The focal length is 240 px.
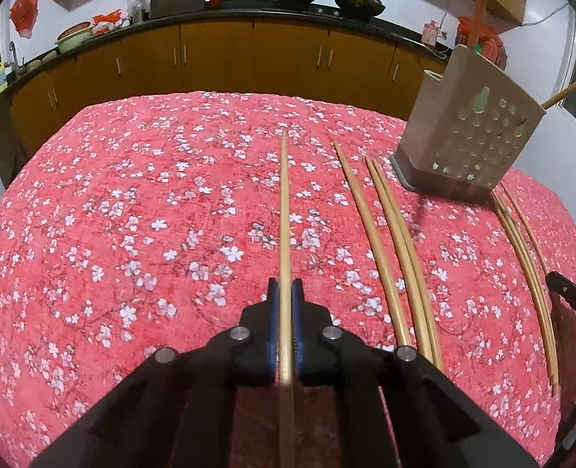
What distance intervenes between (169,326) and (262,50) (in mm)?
1306

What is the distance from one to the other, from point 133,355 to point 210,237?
0.087 metres

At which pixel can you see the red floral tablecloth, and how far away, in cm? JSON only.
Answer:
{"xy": [128, 227], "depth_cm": 14.4}

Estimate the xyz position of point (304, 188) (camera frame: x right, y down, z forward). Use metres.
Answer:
(0.013, -0.036, 0.188)

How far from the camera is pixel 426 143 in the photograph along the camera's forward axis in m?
0.172

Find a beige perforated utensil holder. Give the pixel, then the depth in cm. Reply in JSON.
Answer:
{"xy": [470, 136], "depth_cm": 15.3}

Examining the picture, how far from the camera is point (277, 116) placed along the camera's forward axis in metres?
0.260

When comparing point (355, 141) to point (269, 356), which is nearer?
point (269, 356)

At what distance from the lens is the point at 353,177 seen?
204 millimetres

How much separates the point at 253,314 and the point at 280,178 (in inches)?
4.95

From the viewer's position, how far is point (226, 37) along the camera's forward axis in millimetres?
885

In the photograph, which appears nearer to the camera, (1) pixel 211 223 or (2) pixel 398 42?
(1) pixel 211 223

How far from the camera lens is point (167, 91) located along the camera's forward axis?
108.1 centimetres

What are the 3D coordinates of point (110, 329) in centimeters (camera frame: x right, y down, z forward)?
(-10.0, 5.5, 10.1)

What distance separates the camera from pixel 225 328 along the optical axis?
0.379ft

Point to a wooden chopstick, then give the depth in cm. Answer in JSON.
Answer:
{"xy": [284, 214], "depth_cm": 16.1}

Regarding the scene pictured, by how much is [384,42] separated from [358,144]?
3.989 ft

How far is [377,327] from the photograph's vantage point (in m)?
0.125

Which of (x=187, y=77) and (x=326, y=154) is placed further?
(x=187, y=77)

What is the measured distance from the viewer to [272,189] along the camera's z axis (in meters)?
0.183
